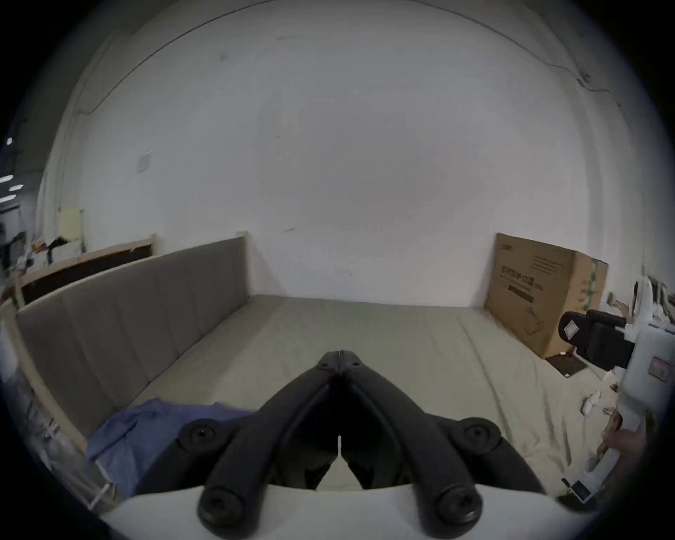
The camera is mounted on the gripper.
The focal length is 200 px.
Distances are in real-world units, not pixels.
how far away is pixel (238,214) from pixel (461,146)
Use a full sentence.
Pixel (461,146) and pixel (238,214) are 1367 millimeters apart.
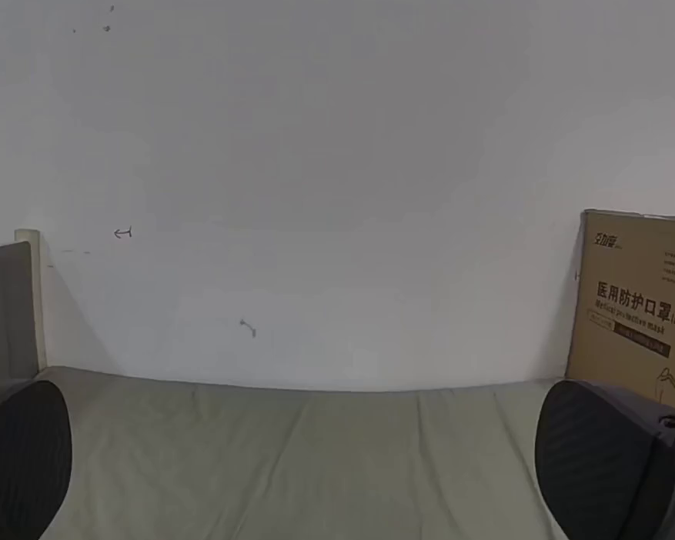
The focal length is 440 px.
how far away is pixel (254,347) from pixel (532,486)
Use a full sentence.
Pixel (532,486) and pixel (254,347) are 723 millimeters apart.
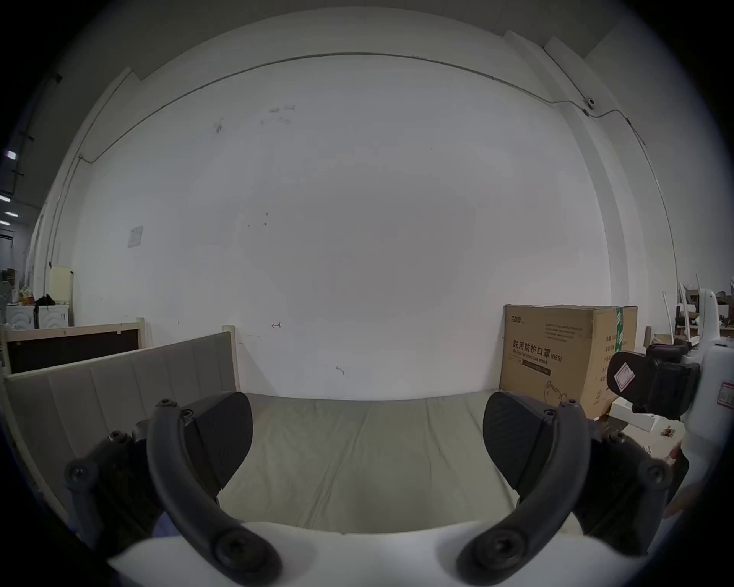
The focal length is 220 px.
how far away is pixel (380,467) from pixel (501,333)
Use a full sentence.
Pixel (501,333) and pixel (380,467) are 968 millimeters apart.
